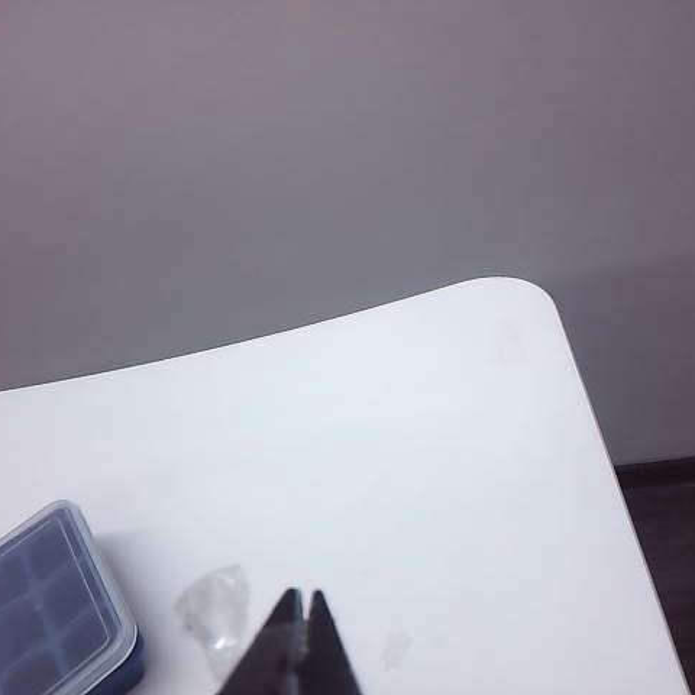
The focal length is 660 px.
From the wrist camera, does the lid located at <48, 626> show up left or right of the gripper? left
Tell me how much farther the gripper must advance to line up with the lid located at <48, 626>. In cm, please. 13.5
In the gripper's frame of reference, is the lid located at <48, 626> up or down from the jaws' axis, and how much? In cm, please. 19.9 down
